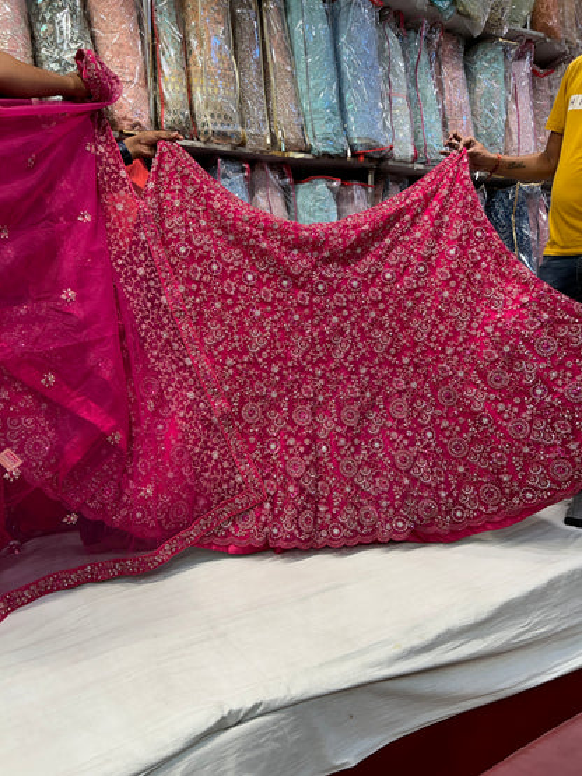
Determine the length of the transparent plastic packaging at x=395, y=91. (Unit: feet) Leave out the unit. 1.5
